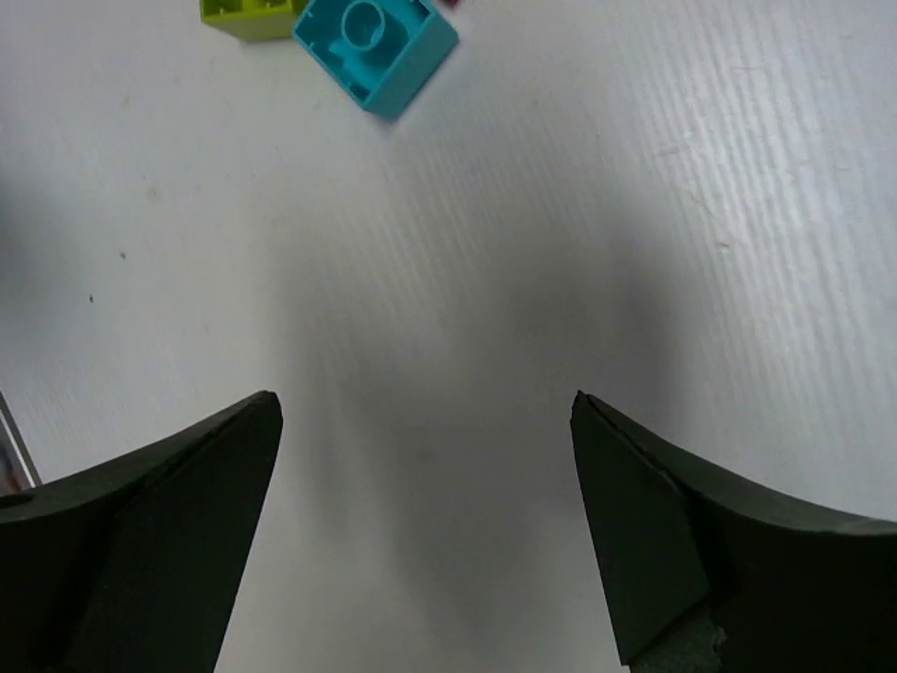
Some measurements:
> If the goal is to get the yellow-green lego at pixel (250, 20) farther from the photo's vertical midline, should I tap its right or left side?
right
> The yellow-green lego at pixel (250, 20) never gets reached by a sideways scan starting at the image centre if the scan goes which way, right or left?
right
